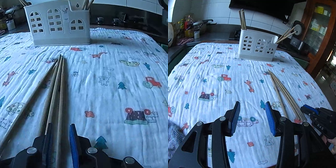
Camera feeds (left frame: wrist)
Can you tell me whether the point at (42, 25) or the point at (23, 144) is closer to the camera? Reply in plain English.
Between the point at (42, 25) and the point at (23, 144), the one more in the foreground is the point at (23, 144).
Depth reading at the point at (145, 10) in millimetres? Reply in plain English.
The point at (145, 10) lies at roughly 941 mm from the camera.
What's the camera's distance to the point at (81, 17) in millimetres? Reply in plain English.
The depth at the point at (81, 17) is 314 mm.
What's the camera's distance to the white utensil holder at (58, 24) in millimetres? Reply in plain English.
From the viewpoint of this photo, the white utensil holder at (58, 24) is 326 mm away.
